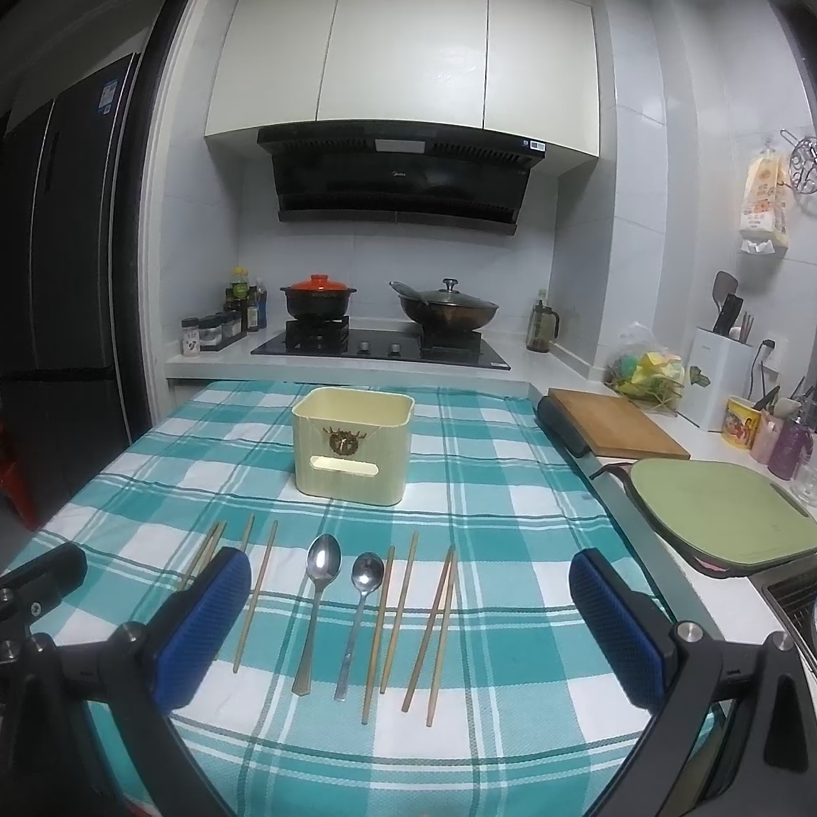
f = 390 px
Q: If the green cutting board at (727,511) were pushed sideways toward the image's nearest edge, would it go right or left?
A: right
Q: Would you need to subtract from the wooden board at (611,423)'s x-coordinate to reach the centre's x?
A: yes
